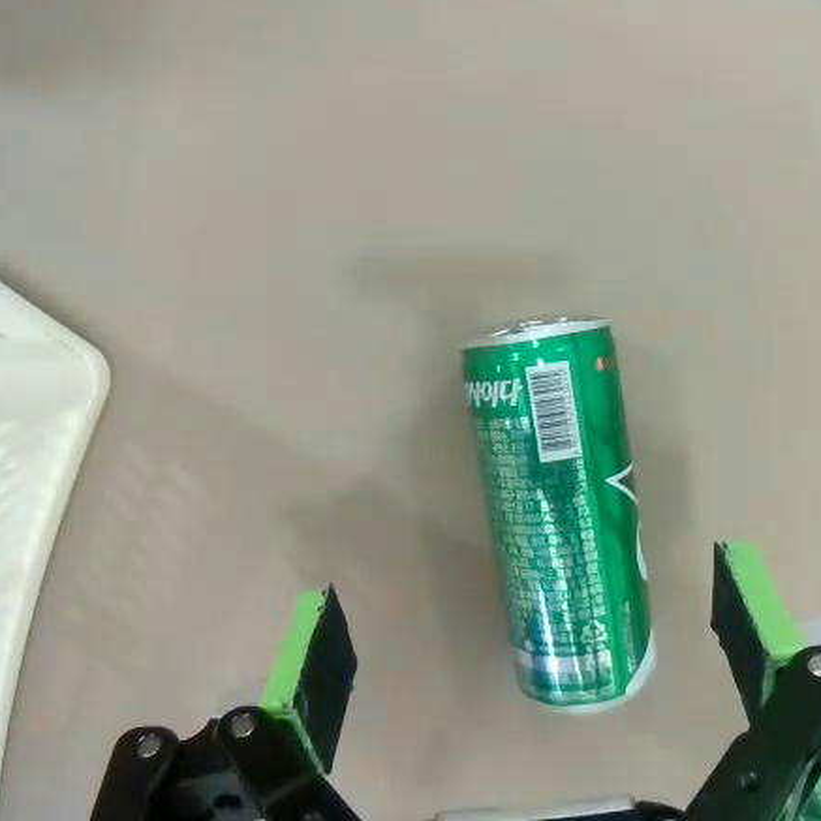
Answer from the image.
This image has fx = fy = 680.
Splitting the photo down the middle, which half would be wrong to throw away if the part of the basket at (4,387) is needed, left or right?
=> left
Which way should the gripper drift, right or left, to steer clear of the basket at (4,387)?
=> right
